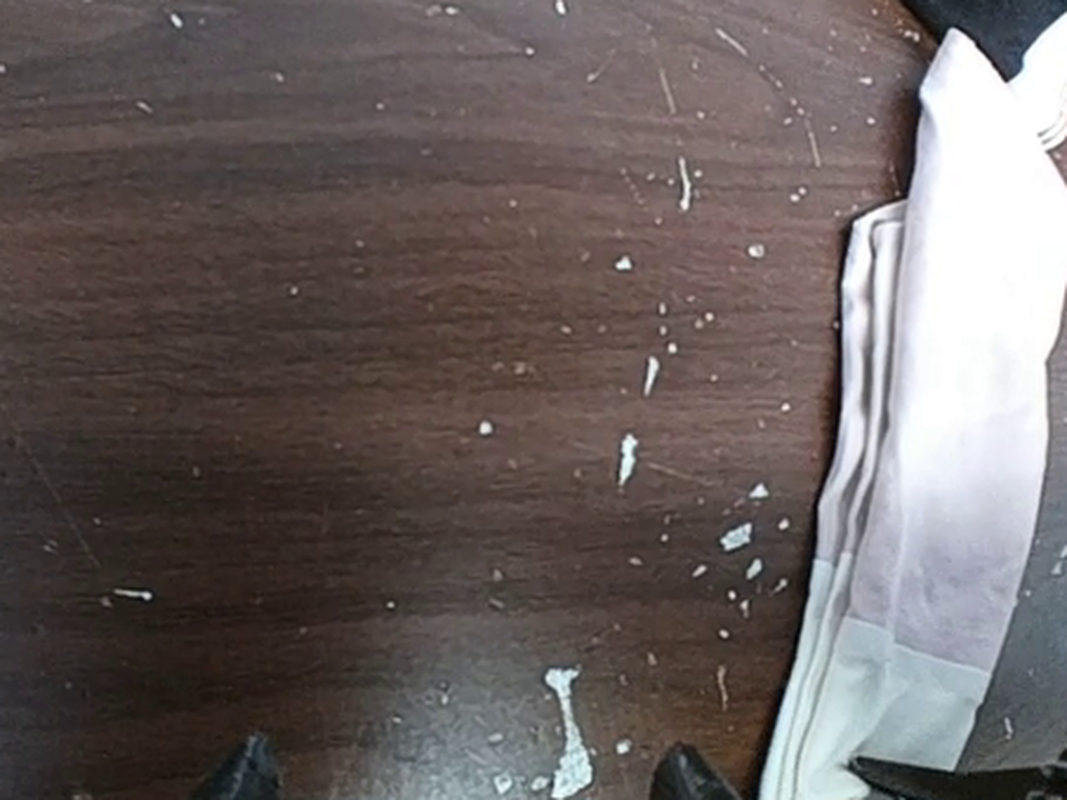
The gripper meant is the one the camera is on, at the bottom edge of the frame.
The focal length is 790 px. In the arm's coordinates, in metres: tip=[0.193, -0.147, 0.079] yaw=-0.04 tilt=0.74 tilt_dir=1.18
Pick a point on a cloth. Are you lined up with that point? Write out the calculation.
Cloth: at (955, 278)
Where the gripper would land if lowered straight down: (367, 701)
Gap right in the picture: about 0.185 m
Gap up in the picture: about 0.114 m
Picture right, in the arm's axes = (cos(yaw), sin(yaw)) = (cos(-0.04), sin(-0.04)) = (0.999, -0.040)
Picture up, in the arm's axes = (-sin(yaw), cos(yaw)) = (0.040, 0.999)
Move = gap right * picture right + gap up * picture up = 0.185 * (0.999, -0.040) + 0.114 * (0.040, 0.999) = (0.189, 0.106) m
New position = tip + move = (0.193, -0.147) + (0.189, 0.106) = (0.382, -0.041) m
Distance to move = sqrt(0.189^2 + 0.106^2) = 0.217 m
Lined up (within 0.02 m)? 0.217 >= 0.02, so no
